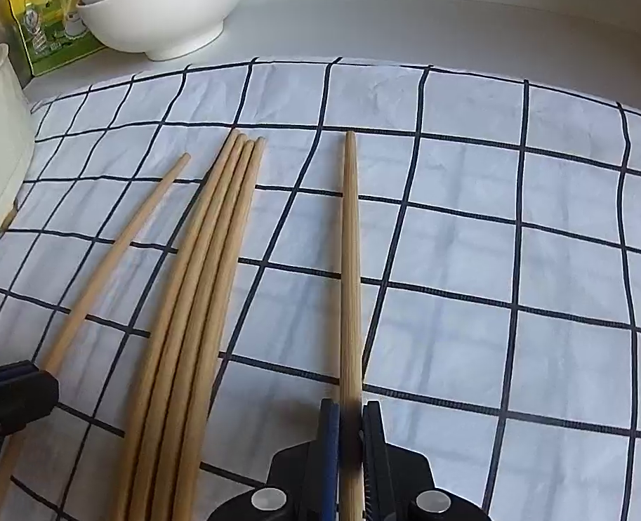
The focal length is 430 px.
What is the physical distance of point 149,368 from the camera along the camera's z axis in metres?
0.143

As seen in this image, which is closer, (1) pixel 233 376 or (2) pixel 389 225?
(1) pixel 233 376

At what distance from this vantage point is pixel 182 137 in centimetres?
22.0

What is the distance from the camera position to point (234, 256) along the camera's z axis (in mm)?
167

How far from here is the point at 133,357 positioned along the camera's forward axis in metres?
0.152

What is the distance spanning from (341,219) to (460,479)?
10.6 centimetres

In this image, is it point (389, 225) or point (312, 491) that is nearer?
point (312, 491)

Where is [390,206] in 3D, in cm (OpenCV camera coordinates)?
(2.8, -2.2, 17.2)

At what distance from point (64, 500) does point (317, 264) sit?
5.27 inches

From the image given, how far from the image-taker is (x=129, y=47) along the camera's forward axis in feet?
0.893

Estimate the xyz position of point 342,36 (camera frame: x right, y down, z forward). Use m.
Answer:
(0.013, -0.159, 0.276)

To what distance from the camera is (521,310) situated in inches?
5.41

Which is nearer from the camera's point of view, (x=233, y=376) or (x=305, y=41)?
(x=233, y=376)

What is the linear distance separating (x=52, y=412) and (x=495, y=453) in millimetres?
165

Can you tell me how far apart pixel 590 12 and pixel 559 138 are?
23.0cm

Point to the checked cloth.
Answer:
(591,274)

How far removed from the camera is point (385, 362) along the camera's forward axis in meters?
0.136

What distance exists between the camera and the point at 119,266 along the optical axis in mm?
178
